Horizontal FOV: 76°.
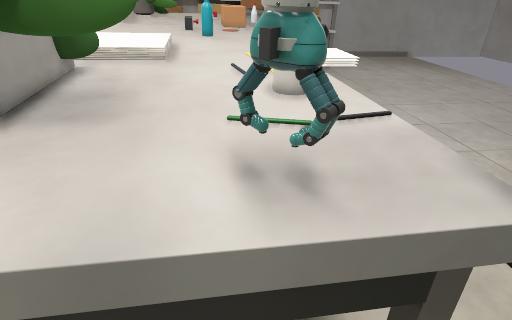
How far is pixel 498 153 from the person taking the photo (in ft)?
8.498

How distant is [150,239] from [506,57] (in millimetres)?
8261

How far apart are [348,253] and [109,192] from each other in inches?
10.88

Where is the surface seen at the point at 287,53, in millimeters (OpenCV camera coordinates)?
(32, -110, 339)

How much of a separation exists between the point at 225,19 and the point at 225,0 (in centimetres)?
277.1

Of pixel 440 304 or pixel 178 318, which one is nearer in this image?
pixel 178 318

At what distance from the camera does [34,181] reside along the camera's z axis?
402mm

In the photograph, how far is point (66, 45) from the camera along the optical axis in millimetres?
861

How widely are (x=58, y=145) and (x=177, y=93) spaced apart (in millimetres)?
321

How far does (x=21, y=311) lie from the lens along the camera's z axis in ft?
0.973

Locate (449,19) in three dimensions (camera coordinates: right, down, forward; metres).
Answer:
(3.839, -2.787, 6.536)

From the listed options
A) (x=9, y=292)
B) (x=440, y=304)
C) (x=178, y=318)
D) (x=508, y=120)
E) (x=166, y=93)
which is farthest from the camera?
(x=508, y=120)

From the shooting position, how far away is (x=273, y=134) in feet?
1.840

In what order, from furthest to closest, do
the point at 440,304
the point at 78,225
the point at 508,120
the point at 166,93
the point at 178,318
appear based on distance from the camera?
the point at 508,120 → the point at 166,93 → the point at 440,304 → the point at 178,318 → the point at 78,225

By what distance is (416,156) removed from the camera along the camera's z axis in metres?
0.501

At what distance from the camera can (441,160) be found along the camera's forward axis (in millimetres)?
492

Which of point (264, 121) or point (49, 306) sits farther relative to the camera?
point (264, 121)

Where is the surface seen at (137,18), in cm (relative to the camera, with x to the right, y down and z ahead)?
(-94.3, -112.6, 262.1)

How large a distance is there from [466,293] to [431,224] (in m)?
1.288

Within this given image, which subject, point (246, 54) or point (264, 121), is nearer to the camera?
point (264, 121)

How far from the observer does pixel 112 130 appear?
1.815 ft

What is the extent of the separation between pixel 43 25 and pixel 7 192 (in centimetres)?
33.2

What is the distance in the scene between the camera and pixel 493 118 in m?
3.360
